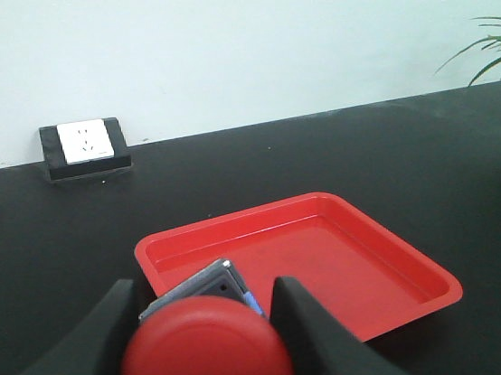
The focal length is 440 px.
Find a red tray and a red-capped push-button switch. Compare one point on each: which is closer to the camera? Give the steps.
Red tray: at (435, 282), depth ≈ 53.7 cm
Red-capped push-button switch: at (206, 366), depth ≈ 8.0 cm
Compare the depths: 8.0 < 53.7
Closer: red-capped push-button switch
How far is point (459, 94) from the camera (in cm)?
122.9
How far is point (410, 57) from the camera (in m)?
1.146
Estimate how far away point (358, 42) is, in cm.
105.3
